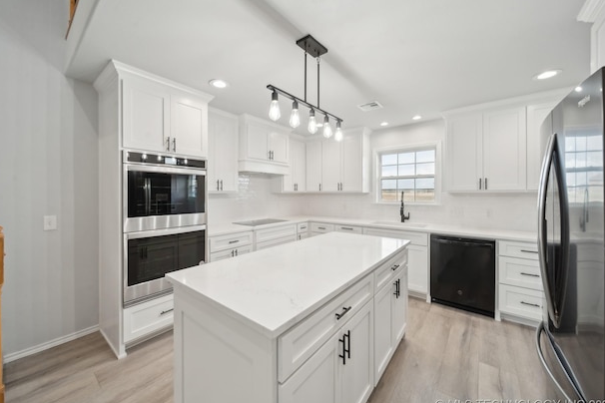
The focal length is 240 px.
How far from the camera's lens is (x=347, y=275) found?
1312 mm

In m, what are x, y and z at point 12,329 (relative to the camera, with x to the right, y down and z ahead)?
(-2.43, 1.08, 1.98)

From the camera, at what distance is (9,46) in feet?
6.49

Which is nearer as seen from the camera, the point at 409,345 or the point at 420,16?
the point at 420,16

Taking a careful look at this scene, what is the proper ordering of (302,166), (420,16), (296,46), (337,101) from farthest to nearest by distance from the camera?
(302,166)
(337,101)
(296,46)
(420,16)

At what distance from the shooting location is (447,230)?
3021mm

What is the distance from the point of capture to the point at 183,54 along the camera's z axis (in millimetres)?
1905

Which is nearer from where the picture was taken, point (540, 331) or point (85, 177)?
point (540, 331)

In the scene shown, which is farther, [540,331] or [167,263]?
[167,263]

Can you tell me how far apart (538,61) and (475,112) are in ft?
3.45

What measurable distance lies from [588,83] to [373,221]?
330 centimetres

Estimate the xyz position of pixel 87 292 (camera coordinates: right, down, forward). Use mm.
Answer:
(-2130, 904, 2359)

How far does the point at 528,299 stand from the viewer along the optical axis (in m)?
2.56

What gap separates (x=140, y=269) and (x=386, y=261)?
2.10 meters

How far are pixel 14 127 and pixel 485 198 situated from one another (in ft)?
16.6

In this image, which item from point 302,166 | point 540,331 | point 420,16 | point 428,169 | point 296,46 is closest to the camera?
point 540,331

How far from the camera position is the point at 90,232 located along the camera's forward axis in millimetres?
2376

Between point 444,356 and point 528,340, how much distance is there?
965 mm

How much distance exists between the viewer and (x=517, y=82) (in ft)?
8.08

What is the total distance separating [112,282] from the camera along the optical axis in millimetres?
2148

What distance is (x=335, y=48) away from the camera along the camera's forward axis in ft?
6.09

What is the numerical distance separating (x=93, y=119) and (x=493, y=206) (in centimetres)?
476

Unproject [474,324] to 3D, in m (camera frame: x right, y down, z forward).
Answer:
(1.85, 1.33, 2.63)
